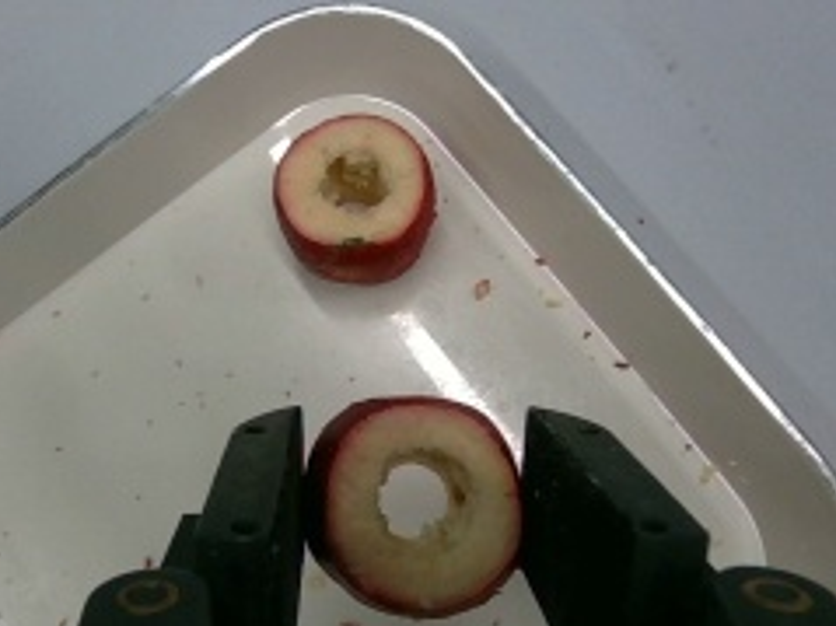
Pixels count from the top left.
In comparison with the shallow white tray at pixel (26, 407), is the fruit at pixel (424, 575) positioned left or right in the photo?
Right
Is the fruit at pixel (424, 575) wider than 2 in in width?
Nope
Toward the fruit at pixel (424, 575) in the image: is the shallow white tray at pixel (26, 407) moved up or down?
Down
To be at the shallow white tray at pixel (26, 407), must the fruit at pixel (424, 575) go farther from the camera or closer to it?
Farther
